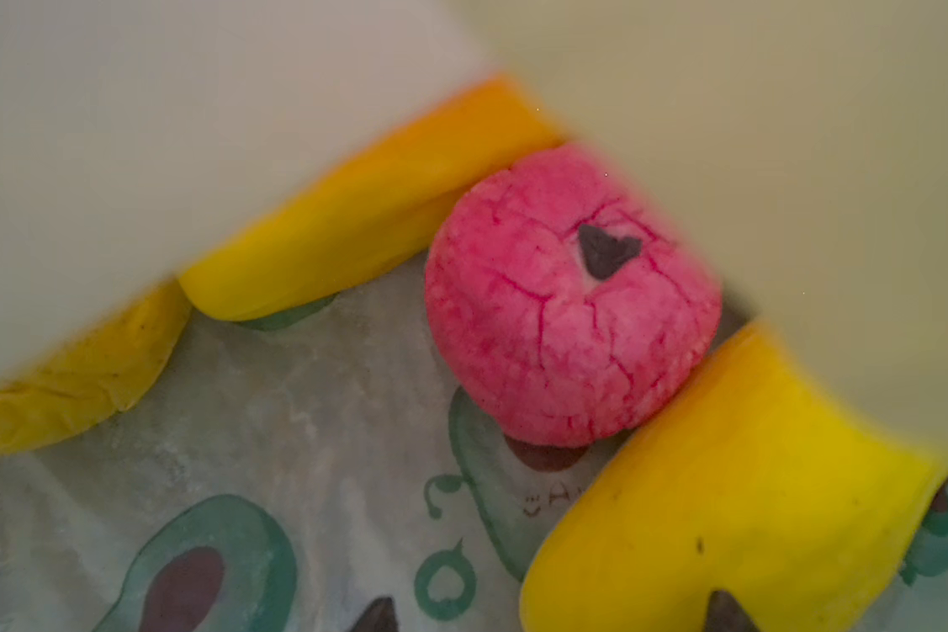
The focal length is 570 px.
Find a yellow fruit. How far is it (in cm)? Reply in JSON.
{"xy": [721, 509], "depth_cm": 10.6}
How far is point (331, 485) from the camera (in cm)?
15.4
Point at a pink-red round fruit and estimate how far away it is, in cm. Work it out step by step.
Location: (569, 299)
Endpoints: (462, 198), (659, 410)
Apparent span = √((659 − 462)² + (410 − 198)²) = 289 px
Actual span ≈ 6.1 cm
Distance from the camera = focal length × actual span / apparent span = 570 × 6.1 / 289 = 12.0 cm
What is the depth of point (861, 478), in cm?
10.8
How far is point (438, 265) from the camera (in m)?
0.13
